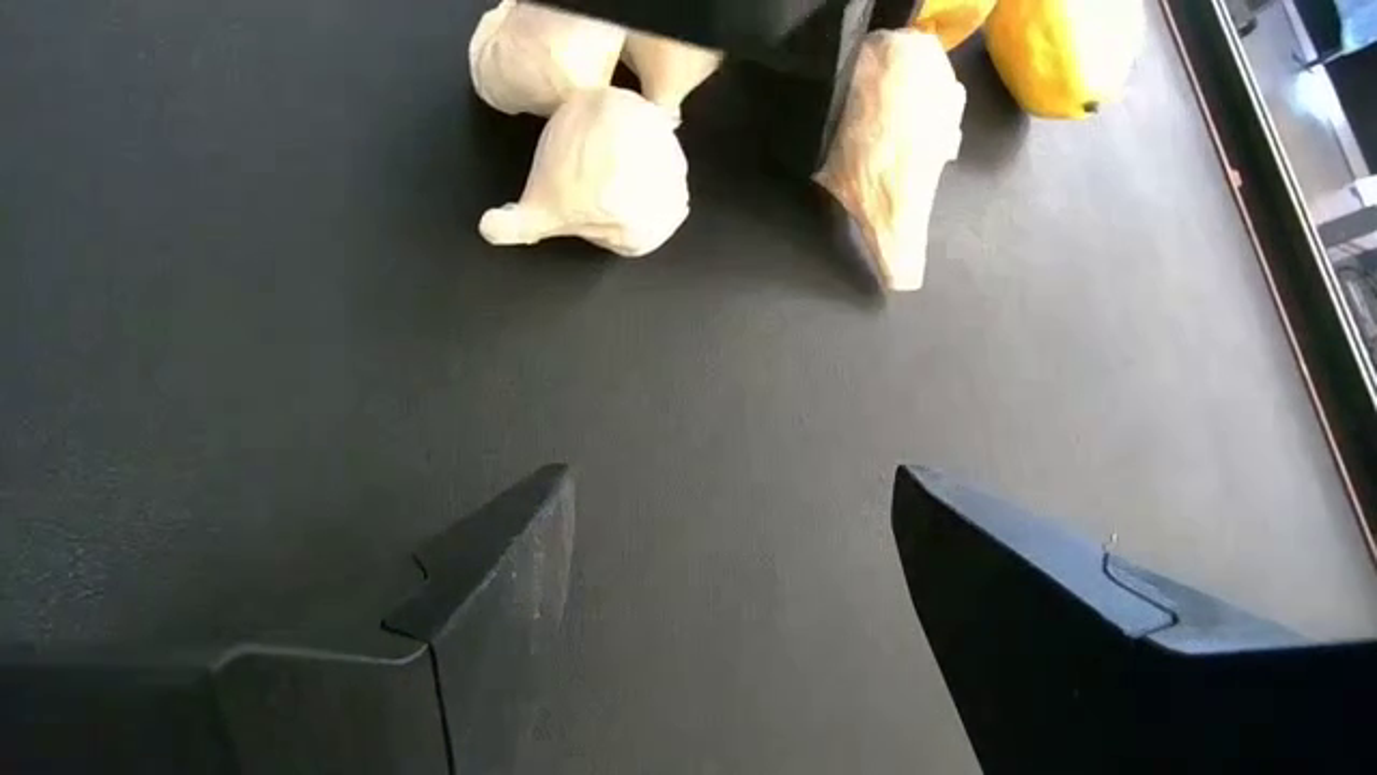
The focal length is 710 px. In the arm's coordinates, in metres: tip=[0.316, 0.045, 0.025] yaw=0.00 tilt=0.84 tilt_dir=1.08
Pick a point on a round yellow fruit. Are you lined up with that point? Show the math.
Round yellow fruit: pixel (1063, 44)
Spot straight below the gripper: (638, 544)
Error right in the image: about 0.139 m
Error up in the image: about 0.176 m
Image right, in the arm's axes = (cos(yaw), sin(yaw)) = (cos(0.00), sin(0.00)) = (1.000, 0.000)
Image up, in the arm's axes = (-sin(yaw), cos(yaw)) = (0.000, 1.000)
Move = error right * image right + error up * image up = 0.139 * (1.000, 0.000) + 0.176 * (0.000, 1.000) = (0.139, 0.176) m
New position = tip + move = (0.316, 0.045) + (0.139, 0.176) = (0.455, 0.221) m
Length of the move = sqrt(0.139^2 + 0.176^2) = 0.224 m
Lined up (within 0.02 m)? 0.224 >= 0.02, so no
